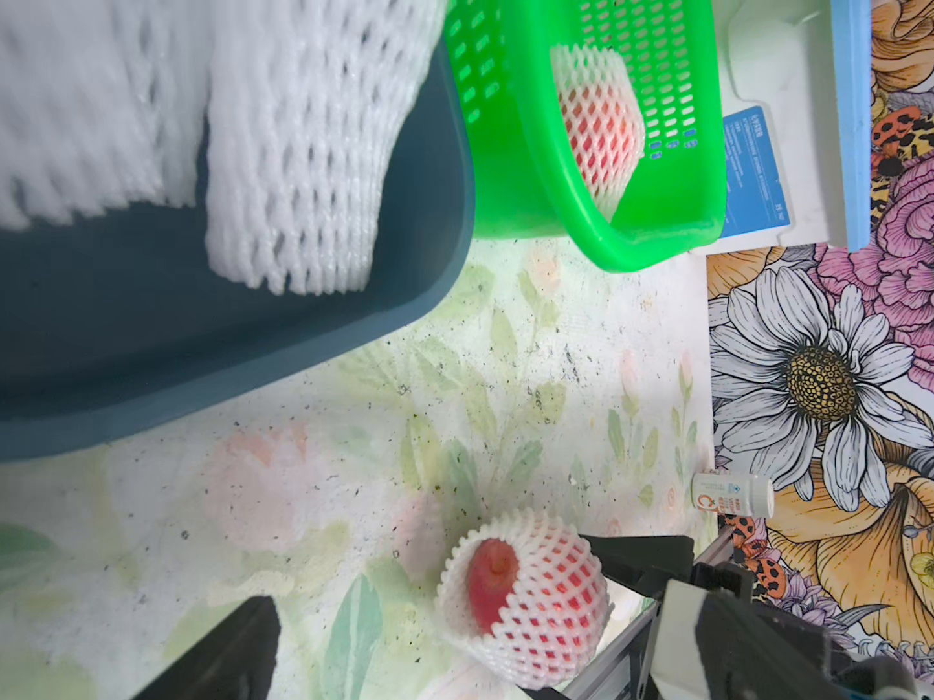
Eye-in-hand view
How far to go forward till I'm level with the dark blue bin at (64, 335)?
Options: 4.7 cm | 2.5 cm
Answer: 4.7 cm
Is the green basket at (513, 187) beyond where the jaws end up after a 30 cm advance along their pointing direction?
Options: Yes | No
Answer: No
To center the dark blue bin on the gripper's axis, what sideways and vertical motion is required?
Options: right 11.5 cm, then down 4.4 cm | left 11.5 cm, then down 4.4 cm | left 11.5 cm, then up 4.4 cm | right 11.5 cm, then up 4.4 cm
Answer: left 11.5 cm, then up 4.4 cm
Across and up/down, how far is the green basket from where the TCP is pointing?
Options: right 0.8 cm, then down 7.2 cm | right 0.8 cm, then up 7.2 cm
Answer: right 0.8 cm, then up 7.2 cm
